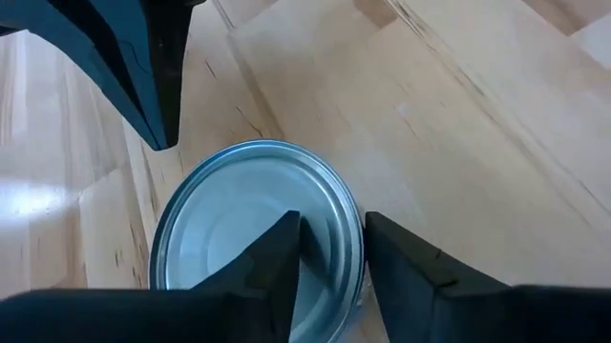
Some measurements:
the spot at 87,257 camera range (centimeters) = 15.2
the spot at 284,278 camera depth (centimeters) = 7.2
closer: the spot at 255,256 or the spot at 214,183 = spot at 255,256
distance from camera to the spot at 144,48 (centimeters) = 12.5
nearer item, the spot at 311,81 vs the spot at 399,243 = spot at 399,243
